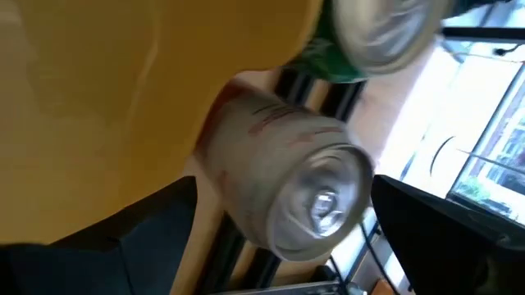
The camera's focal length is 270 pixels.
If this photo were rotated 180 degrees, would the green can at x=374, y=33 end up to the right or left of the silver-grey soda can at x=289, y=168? left
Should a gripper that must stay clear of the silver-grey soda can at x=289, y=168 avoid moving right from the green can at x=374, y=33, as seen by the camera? no
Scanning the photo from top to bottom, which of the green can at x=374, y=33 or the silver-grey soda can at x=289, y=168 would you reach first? the green can
